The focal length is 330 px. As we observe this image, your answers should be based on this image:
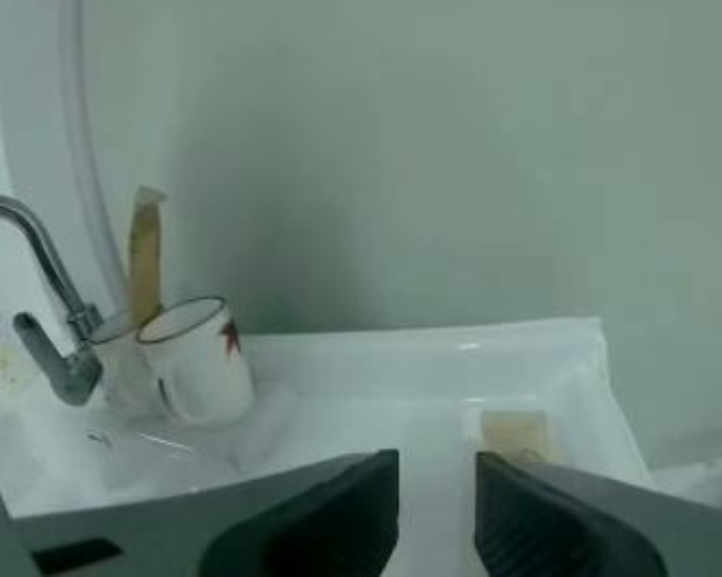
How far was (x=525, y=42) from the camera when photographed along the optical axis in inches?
10.15

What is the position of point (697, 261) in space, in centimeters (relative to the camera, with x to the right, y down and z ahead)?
(39.3, -3.5, 26.2)

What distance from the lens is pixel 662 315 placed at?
30.1 centimetres

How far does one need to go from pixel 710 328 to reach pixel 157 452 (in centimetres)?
66.6

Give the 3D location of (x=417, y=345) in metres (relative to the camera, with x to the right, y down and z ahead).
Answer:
(0.045, 0.047, 0.263)

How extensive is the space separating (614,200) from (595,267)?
8.2 cm

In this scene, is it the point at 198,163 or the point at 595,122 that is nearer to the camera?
the point at 595,122

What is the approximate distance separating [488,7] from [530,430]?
1.298 ft

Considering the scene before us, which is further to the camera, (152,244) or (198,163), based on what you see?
(198,163)

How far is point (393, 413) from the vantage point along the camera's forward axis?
26.6 cm

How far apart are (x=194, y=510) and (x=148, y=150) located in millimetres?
568

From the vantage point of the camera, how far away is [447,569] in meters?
0.145

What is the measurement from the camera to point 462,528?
164 mm

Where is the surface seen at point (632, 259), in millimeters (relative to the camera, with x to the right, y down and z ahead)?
(308, -36, 294)

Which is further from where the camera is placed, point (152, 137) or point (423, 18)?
point (152, 137)

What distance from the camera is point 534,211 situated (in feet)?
1.048

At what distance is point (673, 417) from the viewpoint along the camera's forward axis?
13.30 inches

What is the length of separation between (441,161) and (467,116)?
56mm

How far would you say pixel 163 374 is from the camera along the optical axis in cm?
22.2

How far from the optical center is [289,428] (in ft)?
0.924

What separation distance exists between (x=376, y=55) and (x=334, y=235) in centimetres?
21.4
